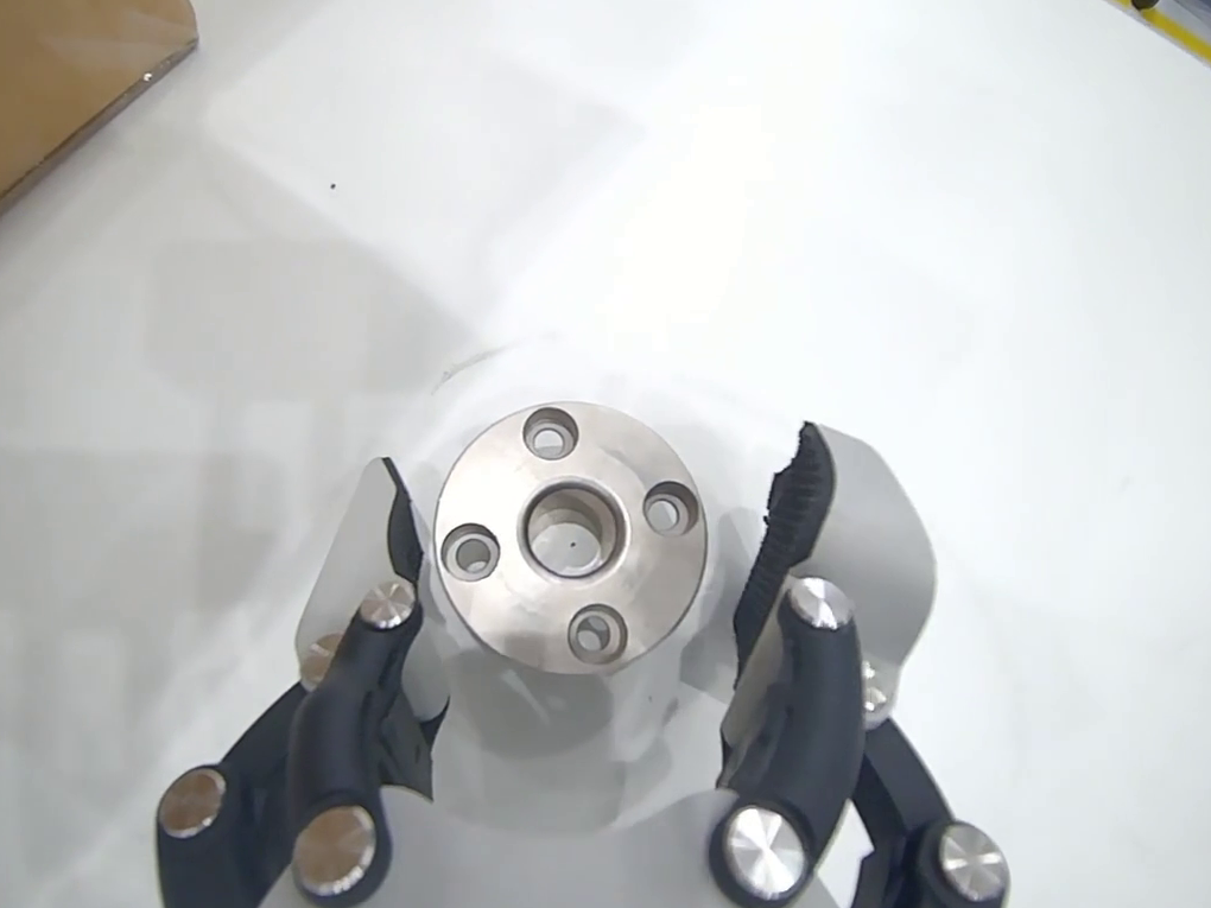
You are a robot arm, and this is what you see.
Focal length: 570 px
flange (x, y): 625,585
pixel of the table: 904,214
